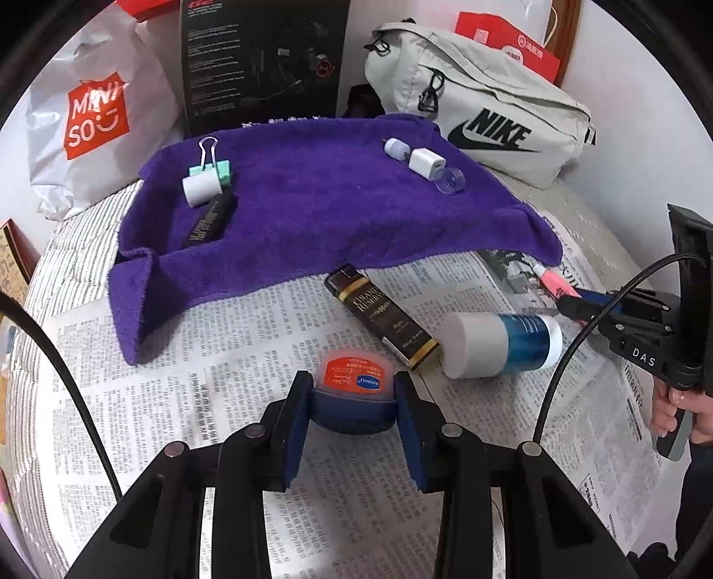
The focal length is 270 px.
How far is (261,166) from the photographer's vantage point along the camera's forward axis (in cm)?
24.6

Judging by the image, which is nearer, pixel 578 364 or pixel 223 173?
pixel 578 364

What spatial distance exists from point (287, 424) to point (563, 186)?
0.617m

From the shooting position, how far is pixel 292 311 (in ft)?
0.525

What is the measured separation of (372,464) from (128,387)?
14.4cm

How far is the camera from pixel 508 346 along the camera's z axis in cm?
12.4

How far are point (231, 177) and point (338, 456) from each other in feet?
0.825

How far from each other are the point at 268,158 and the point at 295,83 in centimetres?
13.2

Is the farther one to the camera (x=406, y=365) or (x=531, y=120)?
(x=531, y=120)

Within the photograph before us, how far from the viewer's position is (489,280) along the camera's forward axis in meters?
0.194

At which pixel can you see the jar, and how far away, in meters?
[354, 388], 0.109 meters

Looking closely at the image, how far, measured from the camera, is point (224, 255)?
5.37 inches

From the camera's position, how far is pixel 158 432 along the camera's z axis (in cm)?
10.7

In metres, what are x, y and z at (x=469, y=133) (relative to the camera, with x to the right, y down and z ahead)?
(0.160, -0.237, 0.289)

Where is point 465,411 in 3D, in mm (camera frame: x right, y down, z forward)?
(62, 56, 134)

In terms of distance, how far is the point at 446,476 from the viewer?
0.211 feet

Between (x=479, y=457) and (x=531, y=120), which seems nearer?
(x=479, y=457)

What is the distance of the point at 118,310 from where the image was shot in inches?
4.42
